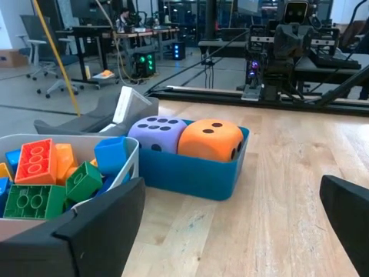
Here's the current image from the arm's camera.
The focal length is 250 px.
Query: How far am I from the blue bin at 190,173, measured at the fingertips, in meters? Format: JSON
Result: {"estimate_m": 0.234}
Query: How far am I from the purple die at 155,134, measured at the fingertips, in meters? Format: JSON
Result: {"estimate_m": 0.268}
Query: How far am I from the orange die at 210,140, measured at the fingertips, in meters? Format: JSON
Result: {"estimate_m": 0.238}
